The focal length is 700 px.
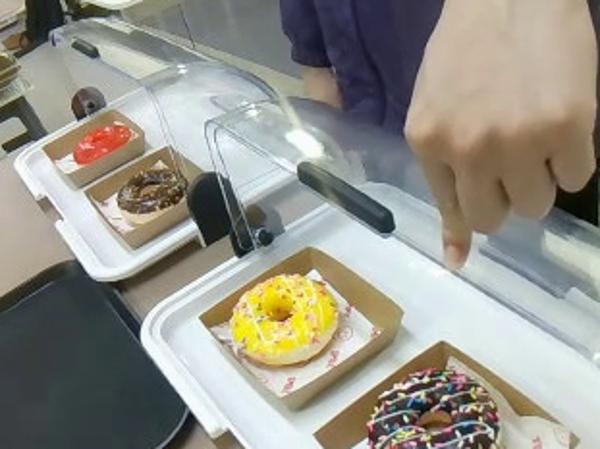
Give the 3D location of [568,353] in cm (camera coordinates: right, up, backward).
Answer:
(21.3, -10.1, -51.7)

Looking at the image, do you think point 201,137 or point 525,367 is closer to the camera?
point 525,367

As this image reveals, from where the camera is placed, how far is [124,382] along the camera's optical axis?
620 mm

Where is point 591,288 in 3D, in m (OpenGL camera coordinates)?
(0.157, -0.033, -0.352)

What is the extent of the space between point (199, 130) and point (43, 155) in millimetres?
460

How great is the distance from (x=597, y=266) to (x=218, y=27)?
358.2 centimetres

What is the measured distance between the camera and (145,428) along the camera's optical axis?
57.0 cm

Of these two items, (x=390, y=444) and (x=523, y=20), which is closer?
(x=523, y=20)

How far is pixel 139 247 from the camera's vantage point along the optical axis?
0.77 m

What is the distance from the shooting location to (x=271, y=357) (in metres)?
0.56

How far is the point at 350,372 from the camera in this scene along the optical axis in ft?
1.83

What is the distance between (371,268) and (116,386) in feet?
0.87

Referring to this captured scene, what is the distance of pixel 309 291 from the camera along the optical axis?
1.963ft

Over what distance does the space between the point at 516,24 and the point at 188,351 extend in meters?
0.43

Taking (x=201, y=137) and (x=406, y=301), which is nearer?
(x=406, y=301)

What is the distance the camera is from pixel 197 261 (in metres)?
0.74

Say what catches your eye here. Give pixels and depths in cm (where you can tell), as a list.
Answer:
- yellow donut (286, 320): 60.2 cm
- clear lid (562, 272)
- black tray (39, 403): 62.8 cm

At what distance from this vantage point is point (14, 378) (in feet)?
2.19
